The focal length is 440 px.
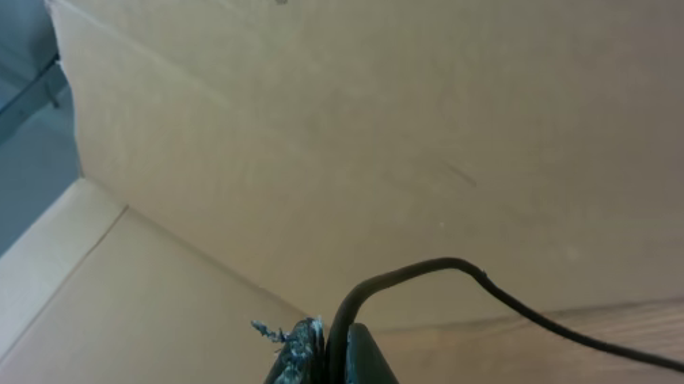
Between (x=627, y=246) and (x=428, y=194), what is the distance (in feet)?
0.663

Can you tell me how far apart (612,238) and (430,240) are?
209 millimetres

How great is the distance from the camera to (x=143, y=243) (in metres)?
1.141

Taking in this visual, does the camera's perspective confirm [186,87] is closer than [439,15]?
No

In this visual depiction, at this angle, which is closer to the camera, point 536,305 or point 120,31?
point 120,31

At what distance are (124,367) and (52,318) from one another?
20.0 cm

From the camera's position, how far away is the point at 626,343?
49.7 cm

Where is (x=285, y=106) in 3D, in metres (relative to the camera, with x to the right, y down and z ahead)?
(-0.061, -0.093, 0.476)

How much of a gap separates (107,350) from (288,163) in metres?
0.776

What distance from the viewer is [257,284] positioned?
1.095 m

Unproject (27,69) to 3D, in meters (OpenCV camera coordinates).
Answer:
(-2.830, -1.101, 3.903)

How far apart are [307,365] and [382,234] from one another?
54.4cm

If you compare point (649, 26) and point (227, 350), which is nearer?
point (649, 26)

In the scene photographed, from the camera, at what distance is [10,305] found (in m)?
1.000

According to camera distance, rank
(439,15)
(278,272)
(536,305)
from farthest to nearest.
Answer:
(278,272)
(536,305)
(439,15)

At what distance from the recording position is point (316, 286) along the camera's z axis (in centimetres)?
90.5

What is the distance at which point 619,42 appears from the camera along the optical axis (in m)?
0.277

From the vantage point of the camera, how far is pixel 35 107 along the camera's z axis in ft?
13.508

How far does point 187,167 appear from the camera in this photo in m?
0.721

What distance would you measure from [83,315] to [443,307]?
846mm

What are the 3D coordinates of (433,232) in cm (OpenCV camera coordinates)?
(11.6, 5.1, 55.7)

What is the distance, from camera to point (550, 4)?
0.900ft

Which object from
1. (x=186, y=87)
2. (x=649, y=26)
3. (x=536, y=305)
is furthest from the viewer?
(x=536, y=305)
